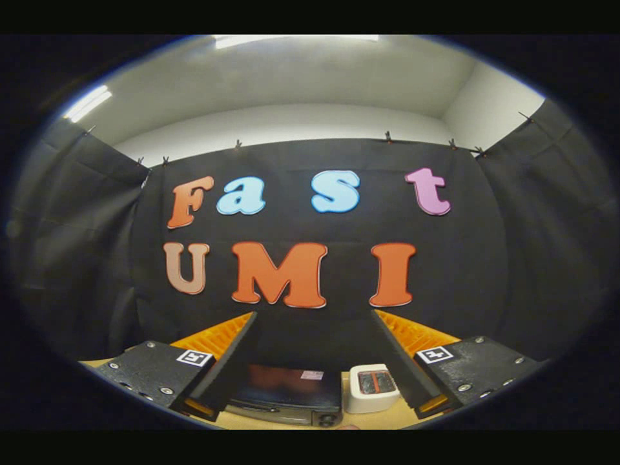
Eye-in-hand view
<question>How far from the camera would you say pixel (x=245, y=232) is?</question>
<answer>Around 87.2 centimeters.</answer>
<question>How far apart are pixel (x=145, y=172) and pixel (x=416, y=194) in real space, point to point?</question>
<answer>It's about 154.7 centimeters.</answer>
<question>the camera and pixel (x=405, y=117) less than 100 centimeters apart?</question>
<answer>no</answer>
